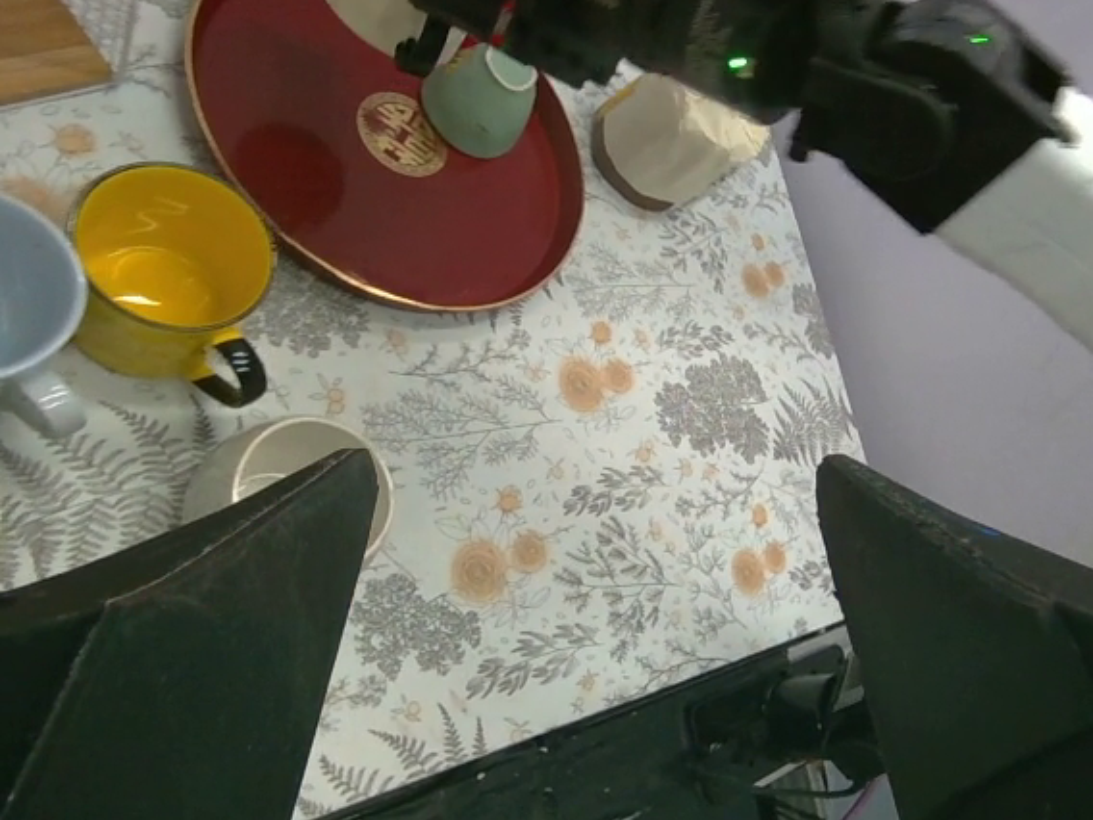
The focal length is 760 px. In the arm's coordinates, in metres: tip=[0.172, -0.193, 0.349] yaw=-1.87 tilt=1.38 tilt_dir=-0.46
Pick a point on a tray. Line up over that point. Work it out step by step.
Tray: at (416, 224)
Going straight down, the gripper lands at: (179, 630)
Gap right in the image ≈ 0.089 m
Gap up in the image ≈ 0.287 m
Image right, in the arm's axes = (cos(yaw), sin(yaw)) = (cos(-1.87), sin(-1.87)) = (-0.295, -0.956)
Image up, in the arm's axes = (-sin(yaw), cos(yaw)) = (0.956, -0.295)
Move = gap right · image right + gap up · image up = 0.089 · (-0.295, -0.956) + 0.287 · (0.956, -0.295) = (0.248, -0.170) m
Goal = tip + move = (0.172, -0.193) + (0.248, -0.170) = (0.420, -0.363) m
Length of the move = √(0.248² + (-0.170)²) = 0.301 m
Lined up before moving (within 0.02 m)? 0.301 ≥ 0.02, so no
